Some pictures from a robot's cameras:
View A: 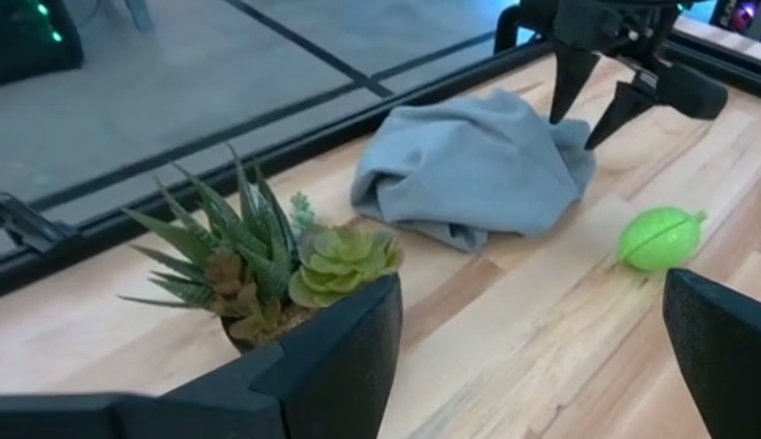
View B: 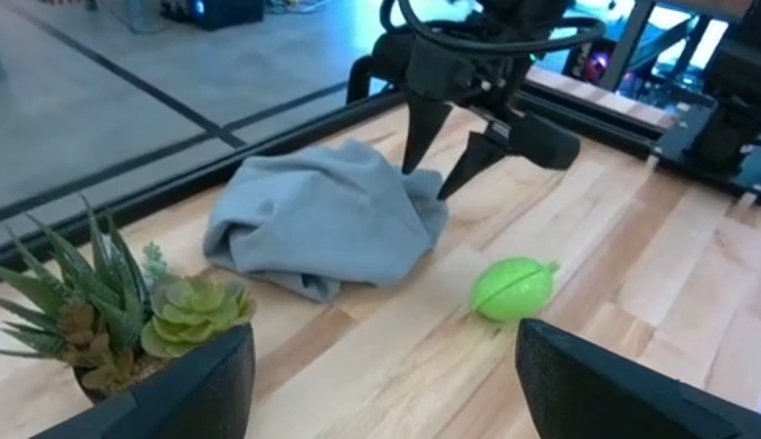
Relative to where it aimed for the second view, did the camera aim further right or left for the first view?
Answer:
left
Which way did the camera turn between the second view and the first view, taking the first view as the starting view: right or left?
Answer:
right
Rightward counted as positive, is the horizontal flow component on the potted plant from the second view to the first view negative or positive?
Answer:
positive
